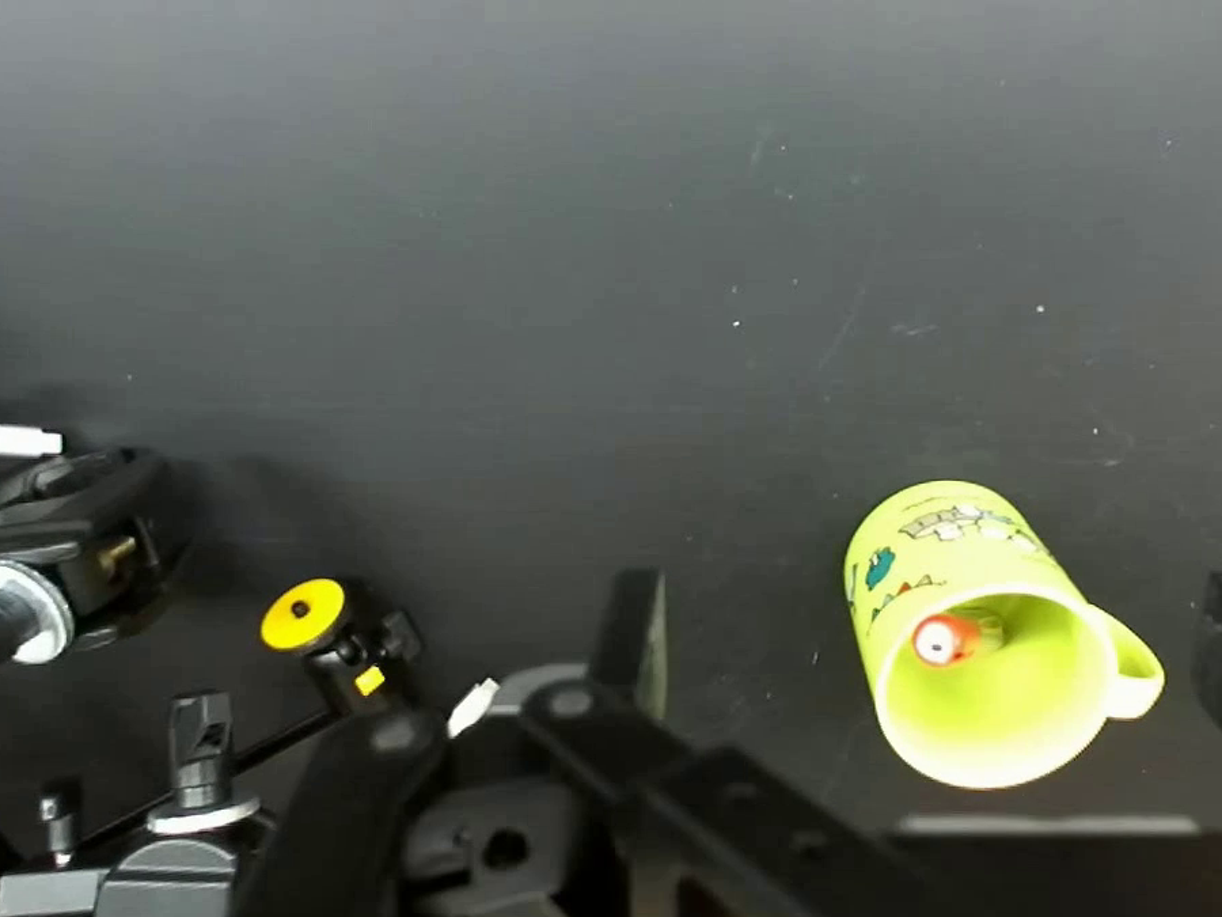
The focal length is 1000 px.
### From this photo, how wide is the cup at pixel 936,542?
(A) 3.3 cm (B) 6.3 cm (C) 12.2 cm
C

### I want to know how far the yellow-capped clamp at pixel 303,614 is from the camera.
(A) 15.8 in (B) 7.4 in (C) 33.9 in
A

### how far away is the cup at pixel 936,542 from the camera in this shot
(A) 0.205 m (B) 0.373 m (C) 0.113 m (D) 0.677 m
B

